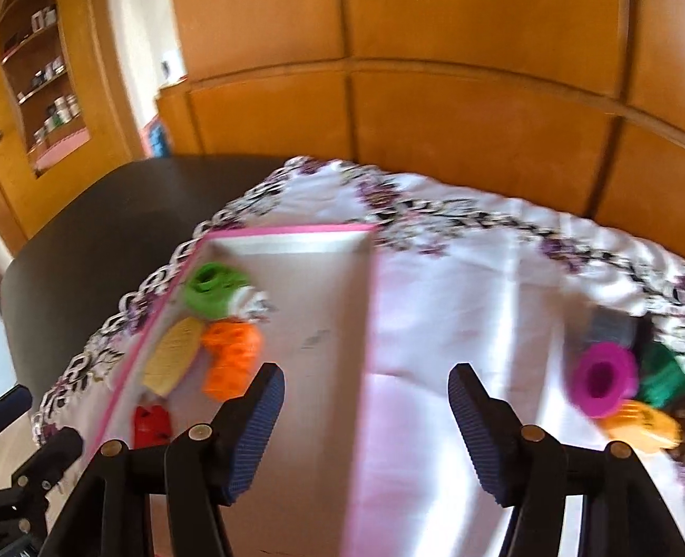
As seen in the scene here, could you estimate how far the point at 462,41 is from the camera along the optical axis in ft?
0.977

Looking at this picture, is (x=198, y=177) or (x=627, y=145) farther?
(x=198, y=177)

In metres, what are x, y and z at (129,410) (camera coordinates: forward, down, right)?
(0.199, 0.102, -0.169)

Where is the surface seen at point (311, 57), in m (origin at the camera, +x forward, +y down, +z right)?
(0.402, -0.331, -0.053)

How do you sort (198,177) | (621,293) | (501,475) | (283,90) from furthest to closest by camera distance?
(198,177) > (283,90) > (621,293) > (501,475)

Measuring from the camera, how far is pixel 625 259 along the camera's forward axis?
266 mm

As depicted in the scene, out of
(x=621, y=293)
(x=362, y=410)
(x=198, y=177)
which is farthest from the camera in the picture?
(x=198, y=177)

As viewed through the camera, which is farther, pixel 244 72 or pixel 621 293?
pixel 244 72

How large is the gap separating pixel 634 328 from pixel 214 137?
0.736 meters

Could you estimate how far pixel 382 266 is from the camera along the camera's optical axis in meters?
0.294

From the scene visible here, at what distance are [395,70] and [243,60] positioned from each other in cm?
27.1

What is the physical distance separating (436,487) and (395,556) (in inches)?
1.95

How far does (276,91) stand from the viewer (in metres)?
0.468

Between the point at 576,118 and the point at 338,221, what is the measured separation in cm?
33.0

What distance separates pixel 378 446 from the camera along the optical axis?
0.590 feet

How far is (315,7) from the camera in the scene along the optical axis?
33.9cm

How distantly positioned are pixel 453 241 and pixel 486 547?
27.0 centimetres

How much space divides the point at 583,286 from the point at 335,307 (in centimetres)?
23.8

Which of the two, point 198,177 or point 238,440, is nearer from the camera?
point 238,440

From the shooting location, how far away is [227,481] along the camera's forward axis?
2.45 inches

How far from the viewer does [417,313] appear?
0.828 feet

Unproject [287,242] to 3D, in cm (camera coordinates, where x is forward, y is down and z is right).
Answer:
(31.3, -3.5, -5.4)

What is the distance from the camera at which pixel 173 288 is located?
273mm
